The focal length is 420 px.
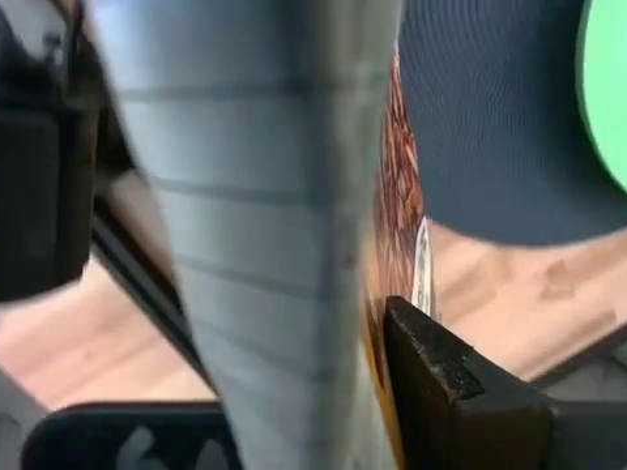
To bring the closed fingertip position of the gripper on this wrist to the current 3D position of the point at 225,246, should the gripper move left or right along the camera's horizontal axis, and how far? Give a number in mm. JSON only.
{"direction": "left", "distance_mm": 28}

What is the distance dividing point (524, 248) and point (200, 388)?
0.280 m

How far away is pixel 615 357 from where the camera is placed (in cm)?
38.1

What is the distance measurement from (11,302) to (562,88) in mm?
332

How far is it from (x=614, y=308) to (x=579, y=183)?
133mm

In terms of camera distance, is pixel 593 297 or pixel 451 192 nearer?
pixel 451 192

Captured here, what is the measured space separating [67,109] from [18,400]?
133.6 cm

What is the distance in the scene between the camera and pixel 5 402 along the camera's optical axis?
3.834 ft

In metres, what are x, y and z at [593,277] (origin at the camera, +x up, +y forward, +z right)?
(-0.036, 0.344, 0.240)

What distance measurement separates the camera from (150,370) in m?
0.326

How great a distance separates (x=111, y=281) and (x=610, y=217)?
1.250ft

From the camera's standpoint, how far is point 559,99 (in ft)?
0.942

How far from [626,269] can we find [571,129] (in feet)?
0.473

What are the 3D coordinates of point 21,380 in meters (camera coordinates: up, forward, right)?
(-0.106, 0.319, -0.212)

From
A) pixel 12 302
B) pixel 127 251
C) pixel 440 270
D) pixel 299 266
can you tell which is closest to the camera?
pixel 299 266

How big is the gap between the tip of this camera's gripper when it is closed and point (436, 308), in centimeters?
24.6

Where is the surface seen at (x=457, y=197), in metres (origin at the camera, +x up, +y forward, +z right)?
(0.027, 0.305, 0.106)

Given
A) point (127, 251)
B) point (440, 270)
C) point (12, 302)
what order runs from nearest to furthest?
point (12, 302)
point (127, 251)
point (440, 270)

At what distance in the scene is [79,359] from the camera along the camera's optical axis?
31.8 centimetres

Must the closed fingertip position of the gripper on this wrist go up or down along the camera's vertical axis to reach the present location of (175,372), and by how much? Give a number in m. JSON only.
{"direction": "down", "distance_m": 0.085}

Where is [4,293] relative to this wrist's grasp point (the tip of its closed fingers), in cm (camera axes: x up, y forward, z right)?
(0.2, 3.2, -11.6)

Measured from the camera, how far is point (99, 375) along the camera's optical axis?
32.4 centimetres

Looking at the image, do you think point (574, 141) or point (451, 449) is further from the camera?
point (574, 141)

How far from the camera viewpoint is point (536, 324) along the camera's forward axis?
1.160 ft

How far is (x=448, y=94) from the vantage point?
280mm

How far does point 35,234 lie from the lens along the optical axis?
14.1cm

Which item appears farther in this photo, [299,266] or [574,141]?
[574,141]
